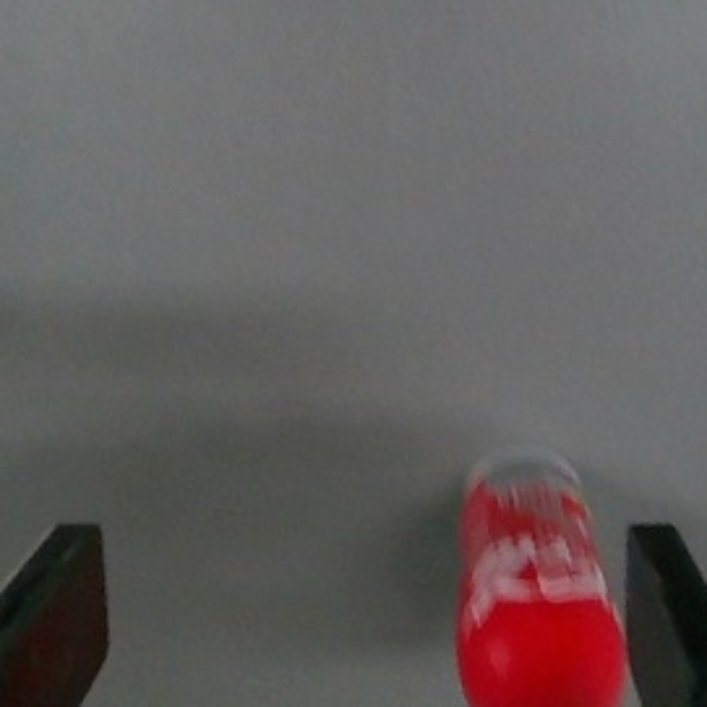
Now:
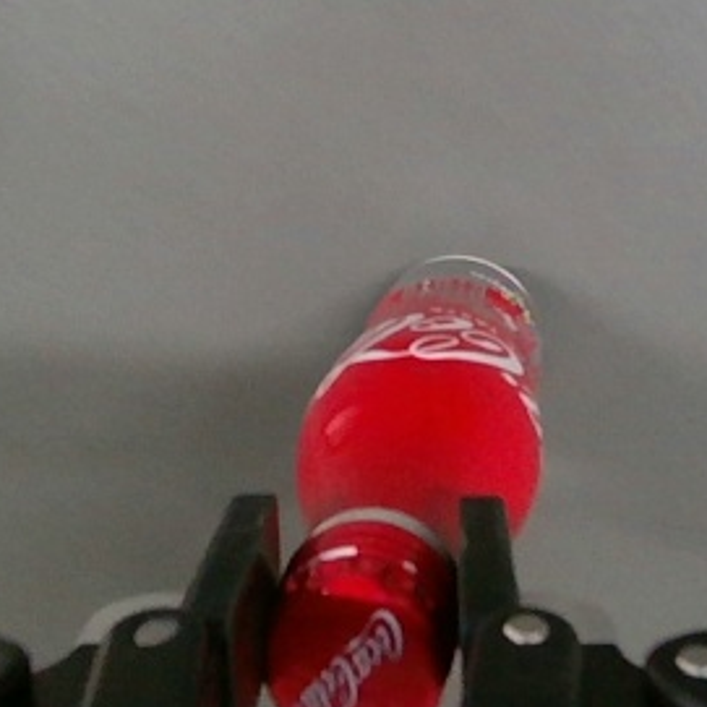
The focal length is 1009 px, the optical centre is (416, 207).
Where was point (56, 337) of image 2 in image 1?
[73, 470]
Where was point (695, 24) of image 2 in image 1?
[593, 204]
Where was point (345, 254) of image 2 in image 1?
[313, 396]
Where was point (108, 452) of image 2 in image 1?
[122, 562]
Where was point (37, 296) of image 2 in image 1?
[56, 436]
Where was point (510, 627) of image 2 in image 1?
on the gripper
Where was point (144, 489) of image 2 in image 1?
[154, 590]
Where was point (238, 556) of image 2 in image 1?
on the gripper
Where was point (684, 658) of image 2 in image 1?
on the gripper
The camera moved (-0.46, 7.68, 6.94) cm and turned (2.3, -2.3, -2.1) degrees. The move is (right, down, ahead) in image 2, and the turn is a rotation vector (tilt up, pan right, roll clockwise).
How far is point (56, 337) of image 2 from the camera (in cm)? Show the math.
Match in image 1: (73, 470)
Lens distortion: small
With the camera's turn undone = (73, 470) rotated by (-2.3, 2.3, 2.1) degrees = (104, 498)
Disparity in y = 498 − 337 = 161 px
Pixels from centre = 498 − 207 = 291 px
Depth = (focal length × move down − pixels from centre × move ahead) ÷ disparity = (1009 × 7.68 − 291 × 6.94) ÷ 161 = (7749.12 − 2019.54) ÷ 161 = 5729.58 ÷ 161 = 35.6 cm
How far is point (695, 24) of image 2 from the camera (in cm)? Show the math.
Match in image 1: (593, 204)
Lens distortion: small
With the camera's turn undone = (593, 204) rotated by (-2.3, 2.3, 2.1) degrees = (634, 252)
Disparity in y = 252 − 24 = 228 px
Pixels from centre = 252 − 207 = 45 px
Depth = (focal length × move down − pixels from centre × move ahead) ÷ disparity = (1009 × 7.68 − 45 × 6.94) ÷ 228 = (7749.12 − 312.3) ÷ 228 = 7436.82 ÷ 228 = 32.6 cm
